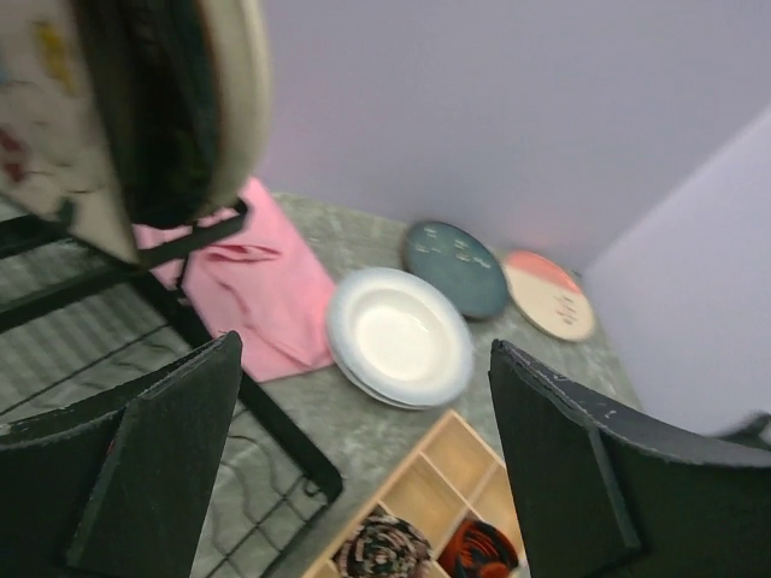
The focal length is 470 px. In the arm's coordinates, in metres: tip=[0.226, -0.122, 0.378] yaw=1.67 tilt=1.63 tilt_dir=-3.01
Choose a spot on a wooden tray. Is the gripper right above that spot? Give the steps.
Wooden tray: pixel (435, 494)
Going straight down, the gripper lands at: (178, 576)
Gap right in the picture ≈ 0.245 m
Gap up in the picture ≈ 0.108 m
Picture right, in the arm's axes = (cos(yaw), sin(yaw)) = (cos(1.67), sin(1.67)) = (-0.099, 0.995)
Picture up, in the arm's axes = (-sin(yaw), cos(yaw)) = (-0.995, -0.099)
Move = gap right × picture right + gap up × picture up = 0.245 × (-0.099, 0.995) + 0.108 × (-0.995, -0.099) = (-0.132, 0.233) m
Target = tip + move = (0.226, -0.122) + (-0.132, 0.233) = (0.094, 0.111) m
Length of the move = √((-0.132)² + 0.233²) = 0.268 m
Lined up (within 0.02 m)? 0.268 ≥ 0.02, so no
